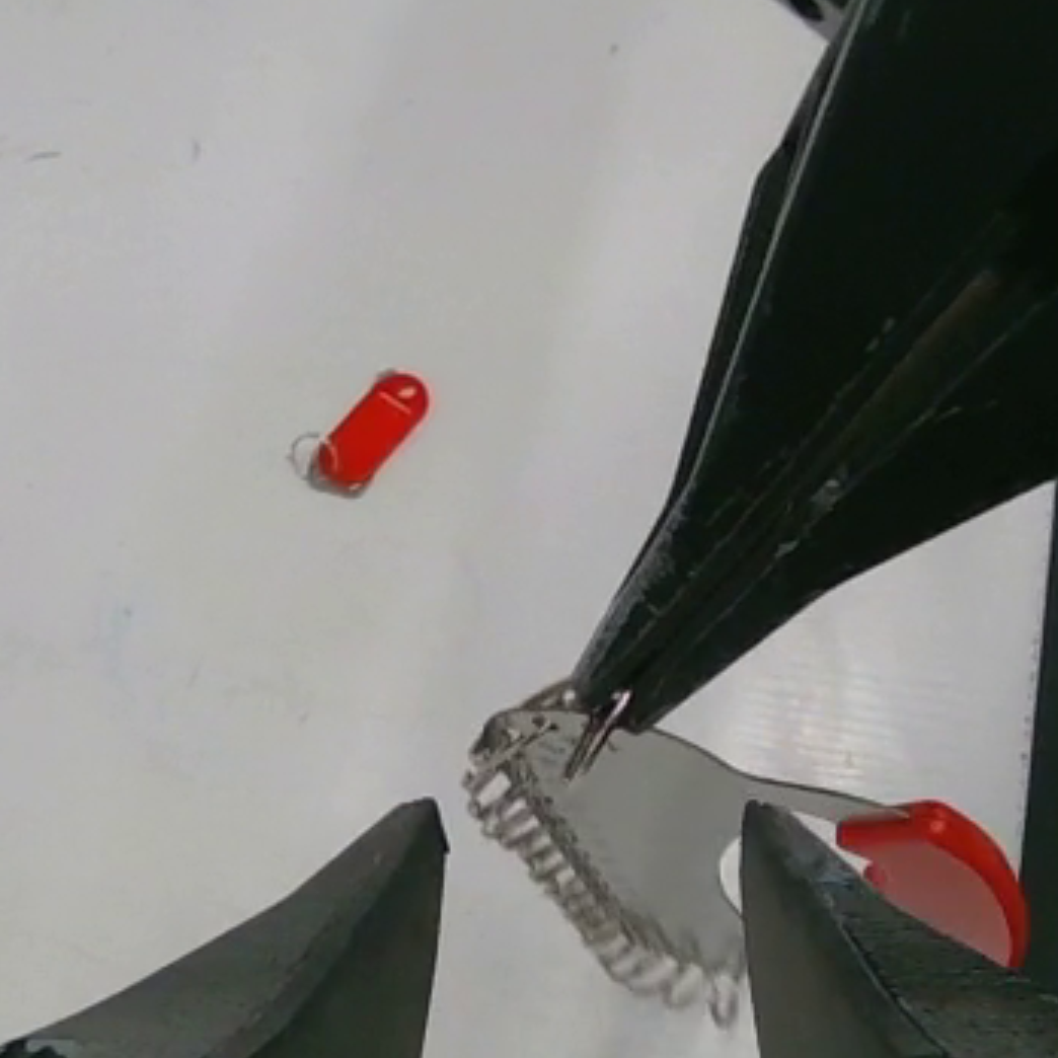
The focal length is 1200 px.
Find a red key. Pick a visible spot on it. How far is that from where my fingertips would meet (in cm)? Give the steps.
Where the fingertips would meet: pixel (586, 831), depth: about 14.9 cm
Red key: pixel (372, 427), depth: about 41.5 cm
Ahead = object depth - fingertip depth = 41.5 - 14.9 = 26.6 cm
Right of the fingertips: about -7.7 cm
Down from the fingertips: about -11.0 cm
Distance = sqrt(ahead^2 + right^2 + down^2) = sqrt(26.6^2 + (-7.7)^2 + (-11.0)^2) = 29.8 cm
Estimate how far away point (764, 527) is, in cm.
13.3
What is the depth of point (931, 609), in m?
0.371
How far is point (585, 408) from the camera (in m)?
0.414
